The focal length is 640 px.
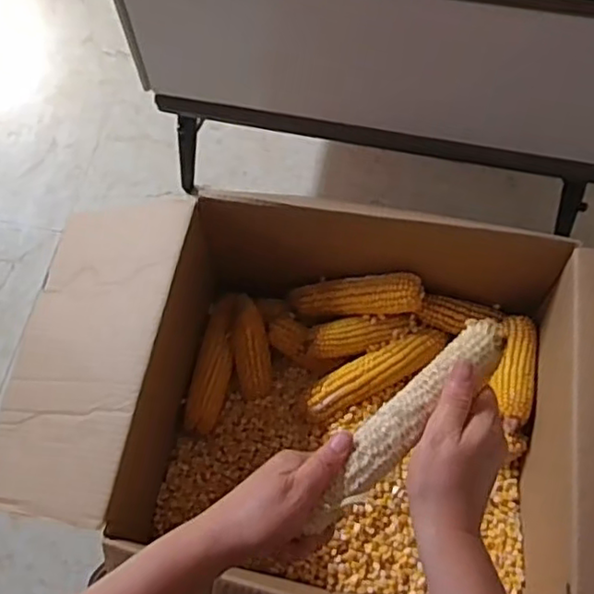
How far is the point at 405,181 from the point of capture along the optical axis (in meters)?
1.140

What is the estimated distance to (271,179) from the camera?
1152mm

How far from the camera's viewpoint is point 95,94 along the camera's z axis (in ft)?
4.042

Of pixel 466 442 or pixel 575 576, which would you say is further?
pixel 575 576

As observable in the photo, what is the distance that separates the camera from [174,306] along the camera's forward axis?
731 millimetres

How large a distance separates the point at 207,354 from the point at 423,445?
510 millimetres

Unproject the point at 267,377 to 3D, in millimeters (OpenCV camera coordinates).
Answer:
(-41, 114, 892)

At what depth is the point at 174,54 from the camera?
2.959 ft

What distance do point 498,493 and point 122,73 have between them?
3.214 ft

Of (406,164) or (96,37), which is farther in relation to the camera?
(96,37)

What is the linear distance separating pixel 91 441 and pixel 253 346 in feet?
0.941

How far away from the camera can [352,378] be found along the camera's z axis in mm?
820

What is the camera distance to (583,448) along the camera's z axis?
0.631m

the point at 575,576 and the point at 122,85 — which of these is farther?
the point at 122,85

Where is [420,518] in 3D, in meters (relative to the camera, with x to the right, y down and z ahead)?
(0.081, 0.147, 0.415)

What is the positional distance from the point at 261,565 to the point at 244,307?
1.134ft

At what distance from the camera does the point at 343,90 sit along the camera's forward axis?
1033 mm

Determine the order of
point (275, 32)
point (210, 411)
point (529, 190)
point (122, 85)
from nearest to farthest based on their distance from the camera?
point (210, 411) < point (275, 32) < point (529, 190) < point (122, 85)

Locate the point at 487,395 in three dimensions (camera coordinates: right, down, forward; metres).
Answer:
(0.135, 0.070, 0.454)

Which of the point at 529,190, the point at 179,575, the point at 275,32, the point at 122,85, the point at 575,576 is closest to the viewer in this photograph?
the point at 179,575

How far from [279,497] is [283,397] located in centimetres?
47.8

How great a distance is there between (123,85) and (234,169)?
0.278 meters

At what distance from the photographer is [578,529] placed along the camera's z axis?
601mm
